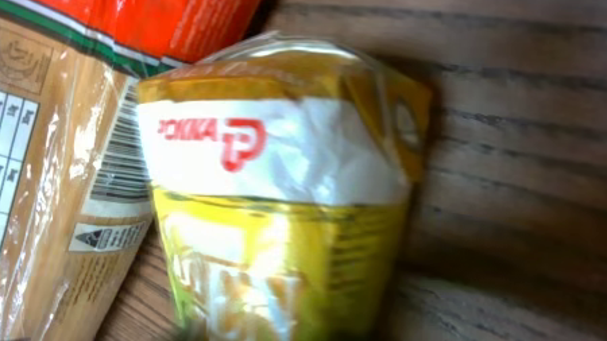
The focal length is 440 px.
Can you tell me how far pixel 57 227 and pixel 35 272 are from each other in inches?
0.71

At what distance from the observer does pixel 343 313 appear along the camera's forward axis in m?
0.076

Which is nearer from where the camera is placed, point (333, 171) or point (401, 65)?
point (333, 171)

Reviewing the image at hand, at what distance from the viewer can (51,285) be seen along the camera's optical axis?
11.9 centimetres

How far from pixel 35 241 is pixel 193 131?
0.223ft

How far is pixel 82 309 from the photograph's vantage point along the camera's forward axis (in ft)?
0.445

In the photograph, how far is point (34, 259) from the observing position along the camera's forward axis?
0.365 ft

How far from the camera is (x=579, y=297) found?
0.098 meters

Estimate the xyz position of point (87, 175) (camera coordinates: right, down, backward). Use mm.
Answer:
(-53, 1, -104)

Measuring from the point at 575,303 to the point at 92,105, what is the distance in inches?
4.53

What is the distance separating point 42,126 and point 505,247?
0.355ft

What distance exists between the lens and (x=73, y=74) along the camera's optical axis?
9.0 centimetres

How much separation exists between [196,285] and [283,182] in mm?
26

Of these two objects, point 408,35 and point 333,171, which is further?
point 408,35

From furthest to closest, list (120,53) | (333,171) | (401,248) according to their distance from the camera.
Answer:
(401,248), (120,53), (333,171)

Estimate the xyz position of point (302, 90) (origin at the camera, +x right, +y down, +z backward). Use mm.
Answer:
(0, -12, -68)

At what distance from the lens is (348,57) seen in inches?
3.04

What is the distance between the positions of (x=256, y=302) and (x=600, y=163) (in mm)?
75

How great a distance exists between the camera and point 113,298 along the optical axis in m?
0.152

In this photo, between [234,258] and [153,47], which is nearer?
[234,258]

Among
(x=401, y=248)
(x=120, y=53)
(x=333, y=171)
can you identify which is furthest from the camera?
(x=401, y=248)

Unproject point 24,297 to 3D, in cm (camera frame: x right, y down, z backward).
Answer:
(-8.0, 3.6, -11.7)

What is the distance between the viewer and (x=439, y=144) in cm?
10.6
